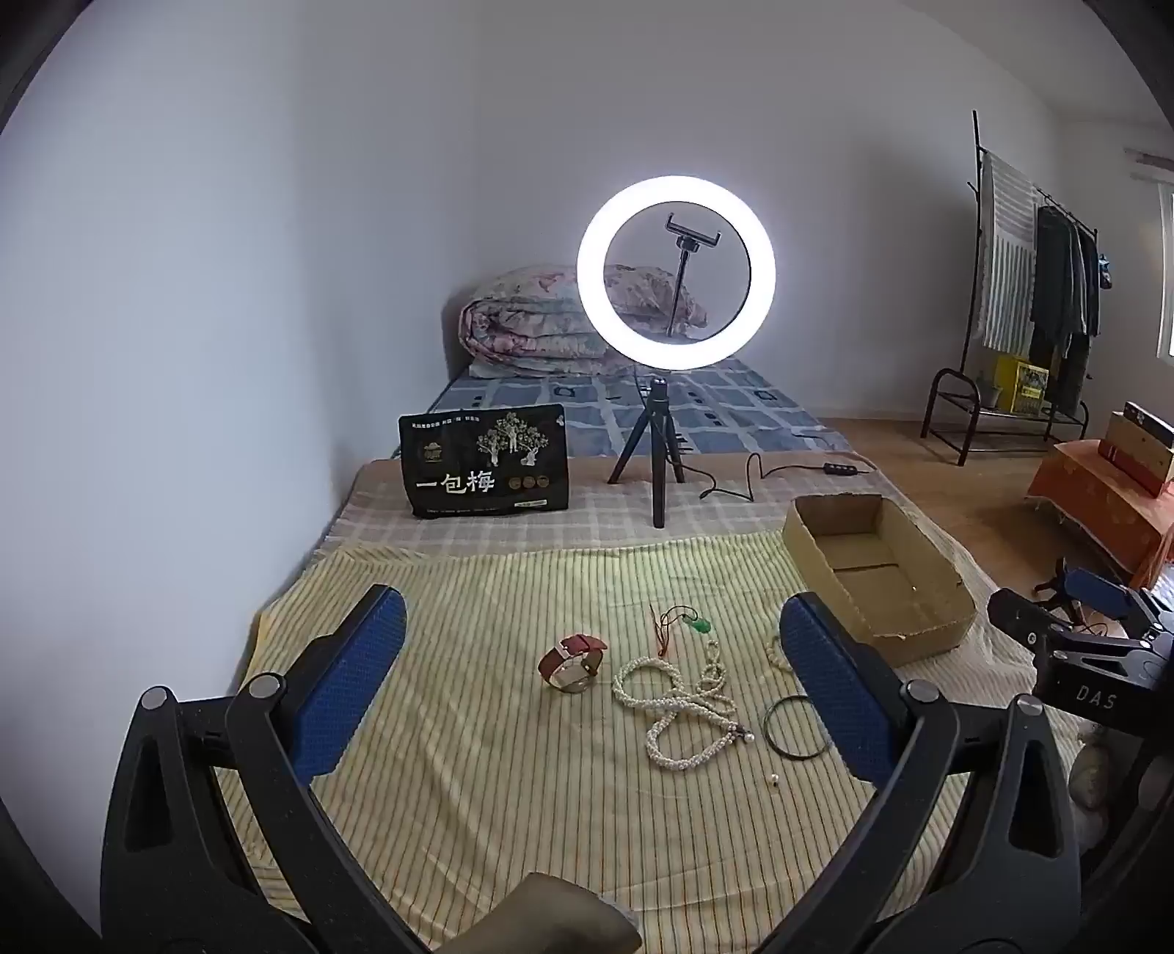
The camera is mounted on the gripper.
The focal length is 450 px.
1. Compared with the black snack bag located at (495, 461), is the red-strap watch the object that calls for a wider grip from the robot hand?
No.
2. Which would leave less of the scene visible when the robot holds it up to its camera, the black snack bag located at (495, 461) or the red-strap watch?
The black snack bag.
